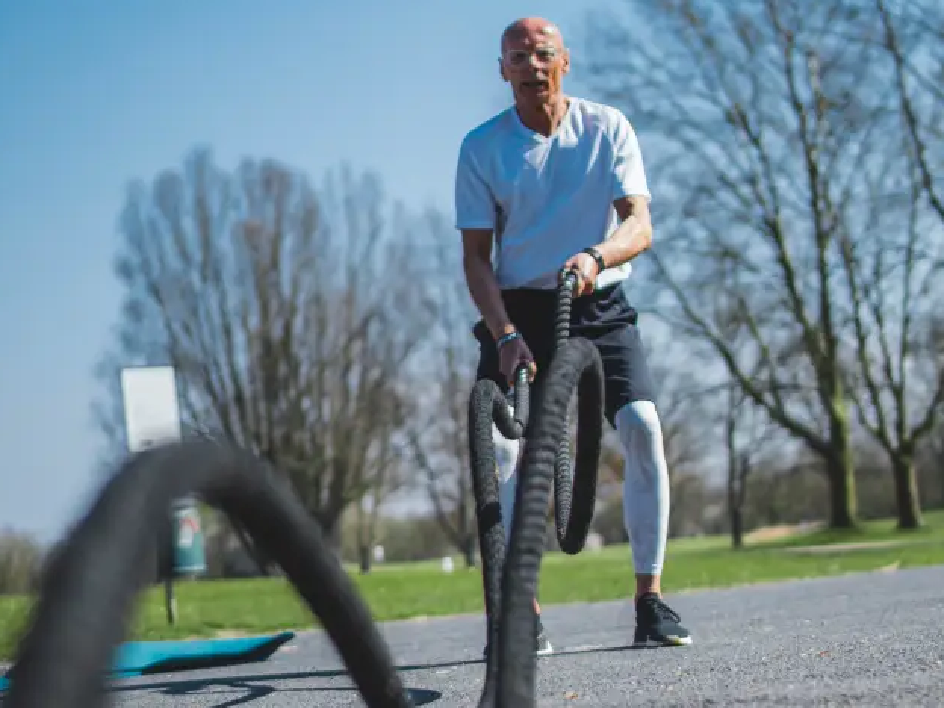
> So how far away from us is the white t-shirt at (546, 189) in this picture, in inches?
It's 195 inches away.
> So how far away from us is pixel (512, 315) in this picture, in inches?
It's 202 inches away.
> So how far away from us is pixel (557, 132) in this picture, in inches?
It's 197 inches away.
